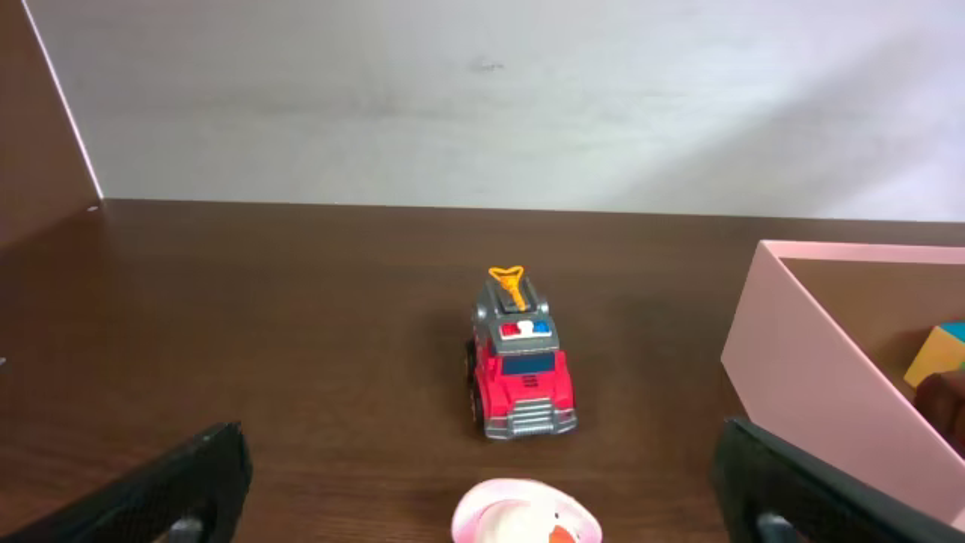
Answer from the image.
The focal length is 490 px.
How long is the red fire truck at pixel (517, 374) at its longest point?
4.4 inches
